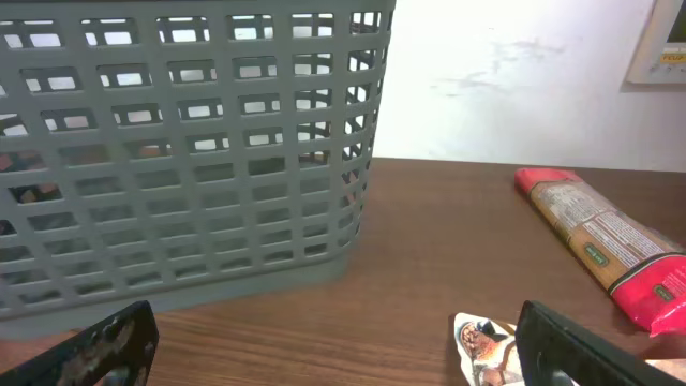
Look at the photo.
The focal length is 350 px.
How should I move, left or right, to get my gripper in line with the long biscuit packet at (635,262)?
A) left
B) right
B) right
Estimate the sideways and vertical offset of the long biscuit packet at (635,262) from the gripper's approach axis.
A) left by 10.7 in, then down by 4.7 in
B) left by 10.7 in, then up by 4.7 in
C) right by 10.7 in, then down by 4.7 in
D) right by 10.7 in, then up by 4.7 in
C) right by 10.7 in, then down by 4.7 in
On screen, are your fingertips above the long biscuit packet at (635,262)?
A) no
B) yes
A) no
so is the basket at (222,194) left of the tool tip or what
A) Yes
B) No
A) Yes
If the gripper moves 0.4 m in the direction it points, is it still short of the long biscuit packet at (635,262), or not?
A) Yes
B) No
B) No
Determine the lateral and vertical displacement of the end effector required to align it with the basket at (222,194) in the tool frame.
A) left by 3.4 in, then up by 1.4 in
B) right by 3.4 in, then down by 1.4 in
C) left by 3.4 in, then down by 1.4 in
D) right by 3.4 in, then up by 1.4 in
C) left by 3.4 in, then down by 1.4 in
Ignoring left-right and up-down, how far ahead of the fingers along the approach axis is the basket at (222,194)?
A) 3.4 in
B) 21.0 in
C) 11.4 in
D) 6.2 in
D) 6.2 in
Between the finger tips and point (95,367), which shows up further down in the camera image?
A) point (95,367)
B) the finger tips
A) point (95,367)
